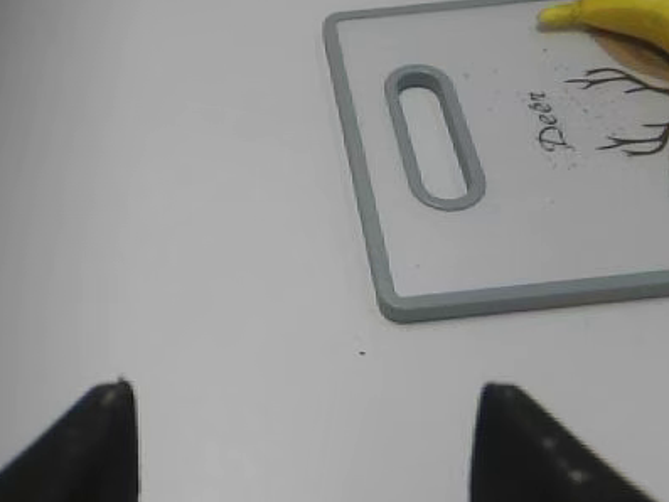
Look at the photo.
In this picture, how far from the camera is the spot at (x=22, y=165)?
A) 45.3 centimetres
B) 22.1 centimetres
A)

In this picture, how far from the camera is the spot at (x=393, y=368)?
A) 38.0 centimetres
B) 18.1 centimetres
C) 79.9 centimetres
A)

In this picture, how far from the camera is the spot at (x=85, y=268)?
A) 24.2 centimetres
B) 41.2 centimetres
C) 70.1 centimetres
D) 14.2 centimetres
B)

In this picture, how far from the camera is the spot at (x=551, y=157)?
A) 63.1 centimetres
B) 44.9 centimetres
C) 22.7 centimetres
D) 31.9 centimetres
B)

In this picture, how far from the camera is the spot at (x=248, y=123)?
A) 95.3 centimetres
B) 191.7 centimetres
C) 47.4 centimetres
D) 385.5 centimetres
C)

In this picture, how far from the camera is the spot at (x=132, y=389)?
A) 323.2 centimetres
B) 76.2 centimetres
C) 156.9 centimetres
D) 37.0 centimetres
D)

